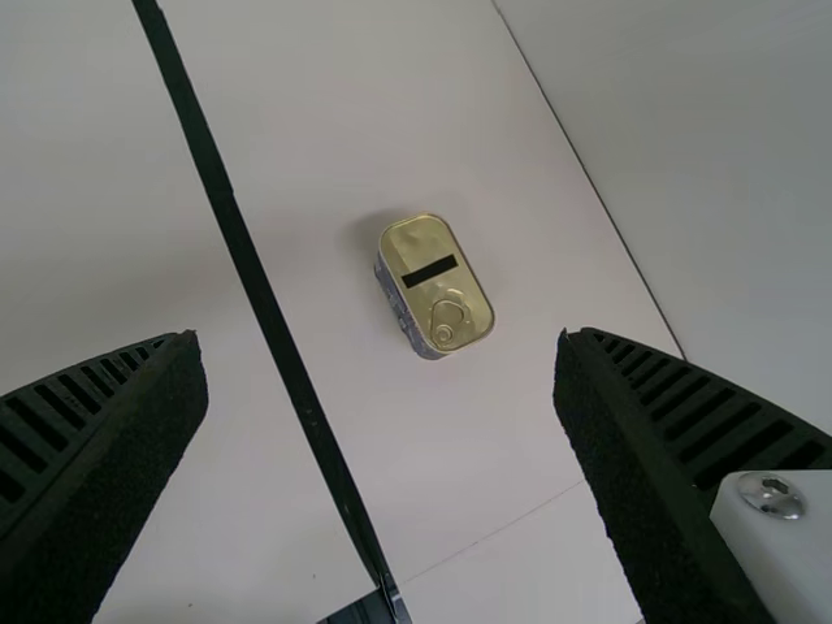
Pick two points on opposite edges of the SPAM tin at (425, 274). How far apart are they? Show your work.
Actual size ≈ 10.0 cm
Edges: (399, 221), (462, 347)
Apparent size = √((462 − 399)² + (347 − 221)²) = 141 px
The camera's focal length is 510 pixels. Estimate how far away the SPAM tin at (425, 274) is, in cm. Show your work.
Distance from the camera = focal length × actual size ÷ apparent size = 510 × 10.0 ÷ 141 = 36.2 cm
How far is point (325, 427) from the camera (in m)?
0.365
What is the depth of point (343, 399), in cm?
37.3
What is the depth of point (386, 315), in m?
0.397
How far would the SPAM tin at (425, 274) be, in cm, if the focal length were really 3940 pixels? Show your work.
Distance from the camera = focal length × actual size ÷ apparent size = 3940 × 10.0 ÷ 141 = 279.4 cm
